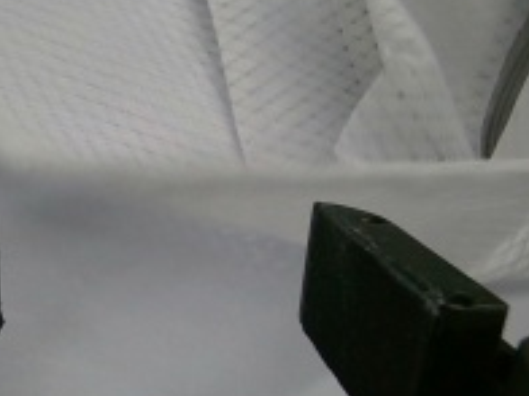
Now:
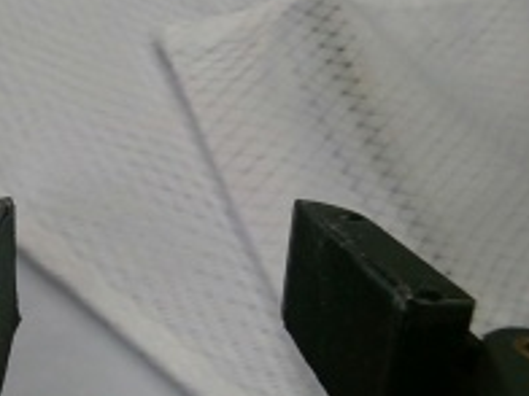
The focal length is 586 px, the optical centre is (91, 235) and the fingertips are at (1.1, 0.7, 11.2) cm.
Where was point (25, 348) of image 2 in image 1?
[6, 350]
